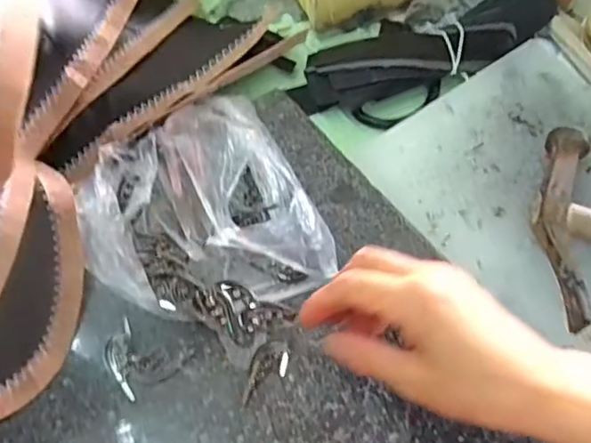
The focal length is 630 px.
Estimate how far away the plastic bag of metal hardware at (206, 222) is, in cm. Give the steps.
Opposite edges: (127, 144), (248, 345)
Physical size: about 14.9 cm
Size in the image = sqrt((248 - 127)^2 + (345 - 144)^2) = 235 px
Distance from the camera = focal length * physical size / size in the image = 630 * 14.9 / 235 = 39.9 cm
